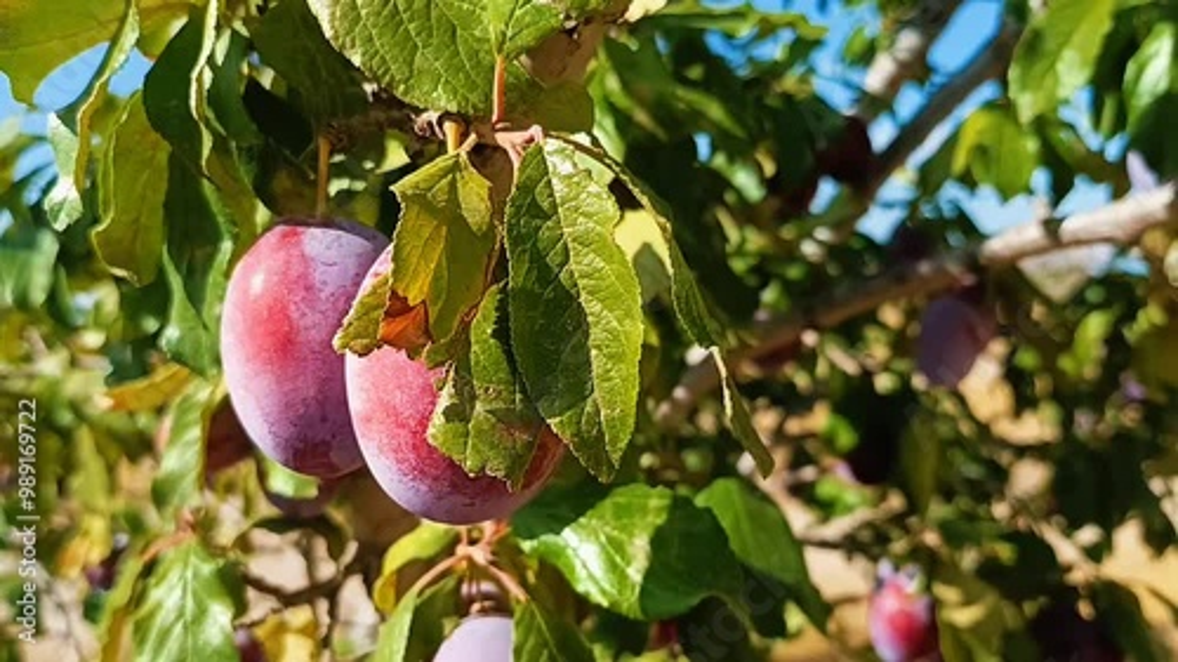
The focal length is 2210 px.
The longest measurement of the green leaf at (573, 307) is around 6 centimetres.
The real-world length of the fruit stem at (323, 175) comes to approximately 2 centimetres.
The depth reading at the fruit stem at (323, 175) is 47 centimetres.
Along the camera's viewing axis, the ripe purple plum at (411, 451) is 43 centimetres out.
